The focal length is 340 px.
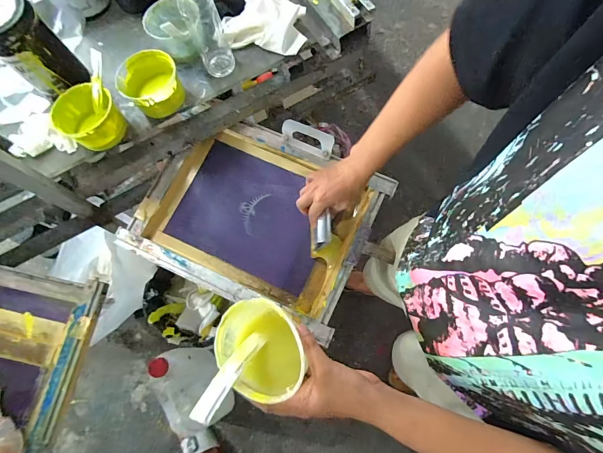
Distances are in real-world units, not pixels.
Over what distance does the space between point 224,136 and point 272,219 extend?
0.229 meters

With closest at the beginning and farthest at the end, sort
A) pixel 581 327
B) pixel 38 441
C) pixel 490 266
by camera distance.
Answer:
pixel 581 327 → pixel 490 266 → pixel 38 441

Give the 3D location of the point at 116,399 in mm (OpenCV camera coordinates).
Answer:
(-734, 688, 1342)

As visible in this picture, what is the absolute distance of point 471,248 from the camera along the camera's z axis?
30.9 cm

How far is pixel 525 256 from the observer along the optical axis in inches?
9.82

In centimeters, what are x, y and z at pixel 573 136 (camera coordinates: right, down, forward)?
(17.1, -5.7, 20.9)

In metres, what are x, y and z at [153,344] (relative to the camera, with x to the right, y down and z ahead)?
(-0.640, 0.508, 1.453)

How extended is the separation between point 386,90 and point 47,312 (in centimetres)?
167.2

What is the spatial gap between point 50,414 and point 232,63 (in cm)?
75.8

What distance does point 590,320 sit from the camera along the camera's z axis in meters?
0.219

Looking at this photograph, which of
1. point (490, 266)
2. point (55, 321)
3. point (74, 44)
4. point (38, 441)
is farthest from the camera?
point (74, 44)

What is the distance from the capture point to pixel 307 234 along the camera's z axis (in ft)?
2.442

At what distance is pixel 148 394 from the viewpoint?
1318 millimetres

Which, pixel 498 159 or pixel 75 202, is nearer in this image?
pixel 498 159

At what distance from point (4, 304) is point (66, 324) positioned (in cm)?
15.4

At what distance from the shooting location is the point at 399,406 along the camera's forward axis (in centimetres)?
35.9

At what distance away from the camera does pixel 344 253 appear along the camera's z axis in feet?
2.273

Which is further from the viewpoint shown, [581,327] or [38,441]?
[38,441]

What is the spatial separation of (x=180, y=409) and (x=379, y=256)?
2.543 ft

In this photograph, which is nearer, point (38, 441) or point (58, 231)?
point (38, 441)

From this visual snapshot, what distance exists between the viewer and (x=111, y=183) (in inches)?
29.38

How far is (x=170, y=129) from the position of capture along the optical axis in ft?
2.420

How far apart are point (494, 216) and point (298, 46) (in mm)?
590
